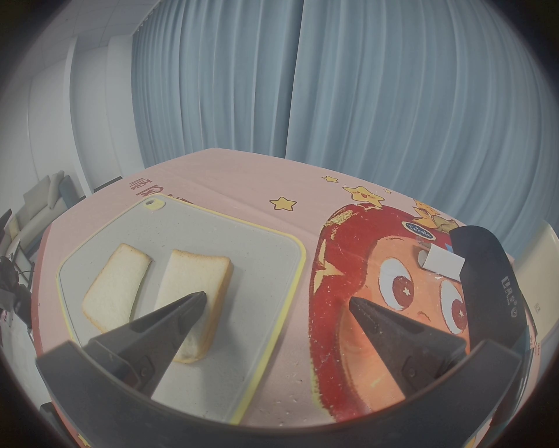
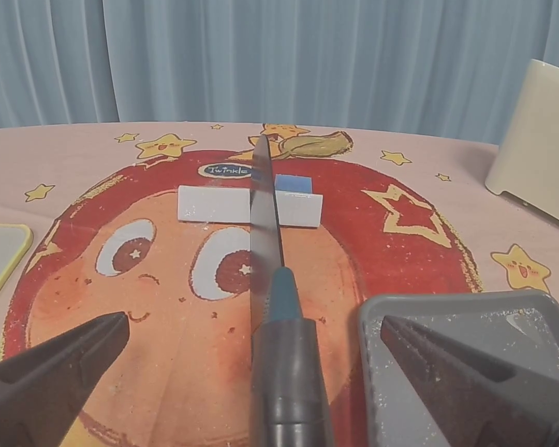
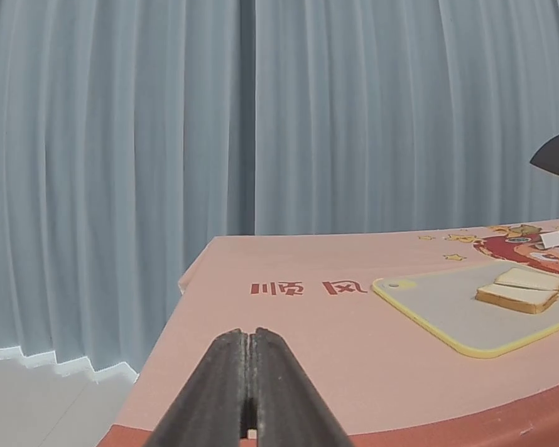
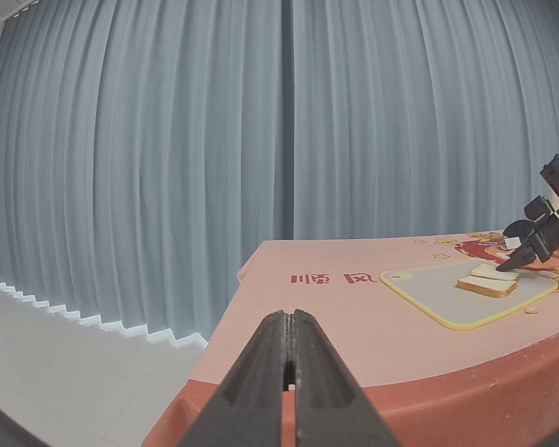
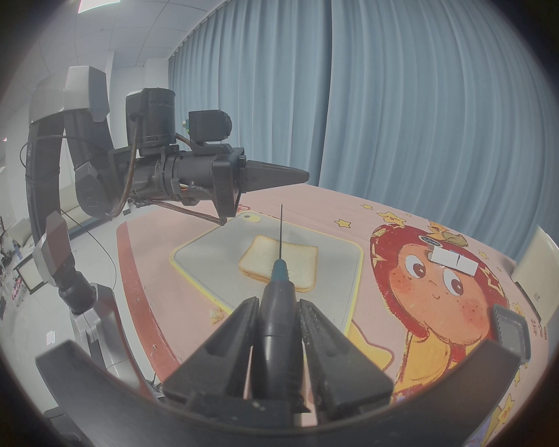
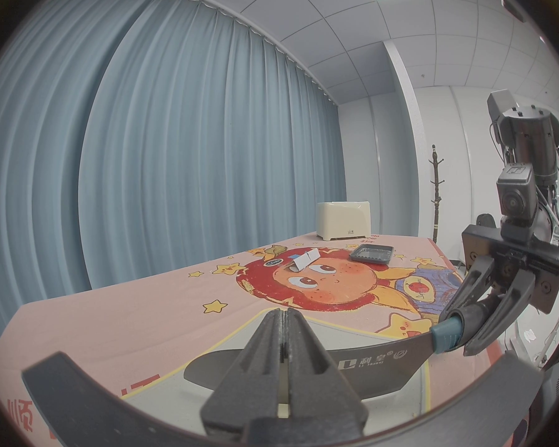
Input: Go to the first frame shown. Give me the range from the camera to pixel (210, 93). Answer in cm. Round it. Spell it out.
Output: Ninety centimetres
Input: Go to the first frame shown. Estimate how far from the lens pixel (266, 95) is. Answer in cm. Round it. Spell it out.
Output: Seventy-four centimetres
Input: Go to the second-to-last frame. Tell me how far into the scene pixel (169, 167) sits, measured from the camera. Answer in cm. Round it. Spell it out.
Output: Twelve centimetres
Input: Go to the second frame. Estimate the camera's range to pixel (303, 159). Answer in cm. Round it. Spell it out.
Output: Thirty-two centimetres
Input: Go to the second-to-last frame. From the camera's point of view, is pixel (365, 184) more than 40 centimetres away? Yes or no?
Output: Yes
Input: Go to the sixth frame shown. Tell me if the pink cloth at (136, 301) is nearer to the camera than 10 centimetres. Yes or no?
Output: No
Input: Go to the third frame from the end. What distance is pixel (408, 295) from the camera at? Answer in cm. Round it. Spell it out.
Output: Thirty-two centimetres
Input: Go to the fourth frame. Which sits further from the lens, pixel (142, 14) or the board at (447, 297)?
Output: Pixel (142, 14)
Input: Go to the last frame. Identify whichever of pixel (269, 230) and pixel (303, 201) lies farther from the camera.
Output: Pixel (303, 201)
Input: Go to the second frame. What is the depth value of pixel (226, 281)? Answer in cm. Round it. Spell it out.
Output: Eighteen centimetres
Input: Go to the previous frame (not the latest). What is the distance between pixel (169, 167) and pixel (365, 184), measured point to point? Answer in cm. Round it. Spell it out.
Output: One hundred five centimetres
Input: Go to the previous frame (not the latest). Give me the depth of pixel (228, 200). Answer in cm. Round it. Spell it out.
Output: Thirteen centimetres
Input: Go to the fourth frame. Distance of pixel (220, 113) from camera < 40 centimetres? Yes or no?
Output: No
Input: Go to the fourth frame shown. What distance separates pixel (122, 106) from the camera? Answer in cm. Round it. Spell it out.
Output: One hundred three centimetres
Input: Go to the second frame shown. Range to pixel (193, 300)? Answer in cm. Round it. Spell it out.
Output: Sixteen centimetres
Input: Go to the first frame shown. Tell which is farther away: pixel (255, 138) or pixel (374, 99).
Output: Pixel (255, 138)
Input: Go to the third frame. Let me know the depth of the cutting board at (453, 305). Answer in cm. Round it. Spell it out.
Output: Thirty-five centimetres
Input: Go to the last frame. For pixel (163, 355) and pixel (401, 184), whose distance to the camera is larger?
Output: Pixel (401, 184)
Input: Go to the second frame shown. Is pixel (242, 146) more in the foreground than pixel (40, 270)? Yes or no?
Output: No
